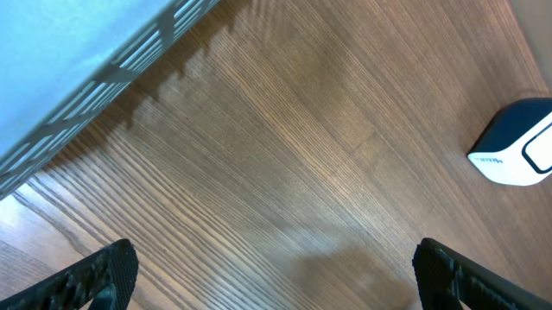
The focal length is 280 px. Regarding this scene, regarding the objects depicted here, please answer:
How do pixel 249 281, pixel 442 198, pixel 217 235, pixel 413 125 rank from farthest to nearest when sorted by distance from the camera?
pixel 442 198
pixel 413 125
pixel 249 281
pixel 217 235

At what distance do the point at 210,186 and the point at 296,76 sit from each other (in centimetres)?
16.4

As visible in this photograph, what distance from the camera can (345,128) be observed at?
36.3cm

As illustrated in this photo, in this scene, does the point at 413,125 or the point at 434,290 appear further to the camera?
the point at 413,125

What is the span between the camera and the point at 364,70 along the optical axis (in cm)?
35.8

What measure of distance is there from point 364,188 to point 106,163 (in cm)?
31.5

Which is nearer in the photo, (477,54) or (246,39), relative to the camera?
(246,39)

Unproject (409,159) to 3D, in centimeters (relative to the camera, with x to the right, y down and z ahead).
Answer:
(19.1, 0.6, 39.9)

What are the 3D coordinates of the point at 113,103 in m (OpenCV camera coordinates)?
(-0.165, -0.053, 0.285)

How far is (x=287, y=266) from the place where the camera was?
37.1 cm

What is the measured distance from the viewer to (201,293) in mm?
344

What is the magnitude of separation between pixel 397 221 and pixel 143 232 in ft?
1.125

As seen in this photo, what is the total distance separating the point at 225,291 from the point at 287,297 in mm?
86

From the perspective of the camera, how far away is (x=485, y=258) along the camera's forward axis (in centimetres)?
48.1

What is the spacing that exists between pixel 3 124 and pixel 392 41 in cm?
38.7

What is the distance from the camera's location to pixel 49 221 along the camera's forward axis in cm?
28.6

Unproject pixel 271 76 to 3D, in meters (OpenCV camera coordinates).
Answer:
(-0.005, -0.091, 0.326)

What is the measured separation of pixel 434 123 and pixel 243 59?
287 mm

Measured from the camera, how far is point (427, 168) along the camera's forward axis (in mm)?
412

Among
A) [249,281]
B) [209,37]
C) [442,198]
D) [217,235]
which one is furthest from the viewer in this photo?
[442,198]

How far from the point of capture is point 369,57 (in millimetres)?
357

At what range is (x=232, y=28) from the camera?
30.7 cm

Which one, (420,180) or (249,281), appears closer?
(249,281)
